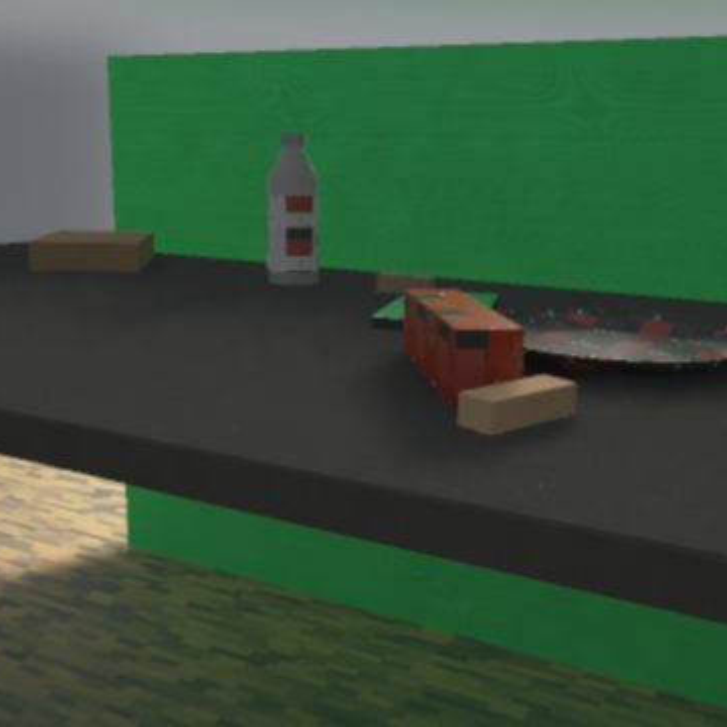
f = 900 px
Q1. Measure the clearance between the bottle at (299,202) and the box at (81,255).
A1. 0.19 metres

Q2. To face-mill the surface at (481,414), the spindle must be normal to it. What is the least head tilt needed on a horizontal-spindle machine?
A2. 0 deg

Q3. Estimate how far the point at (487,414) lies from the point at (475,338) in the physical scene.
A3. 0.07 metres

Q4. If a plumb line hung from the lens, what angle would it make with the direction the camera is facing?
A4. 77 deg

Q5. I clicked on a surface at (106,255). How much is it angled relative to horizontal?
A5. 90 deg

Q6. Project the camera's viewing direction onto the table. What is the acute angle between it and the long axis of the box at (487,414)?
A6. 51 deg

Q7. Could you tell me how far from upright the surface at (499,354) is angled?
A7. 0 deg

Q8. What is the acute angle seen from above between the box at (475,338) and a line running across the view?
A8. 82 deg

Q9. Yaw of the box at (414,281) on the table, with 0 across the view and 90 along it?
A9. 31 deg

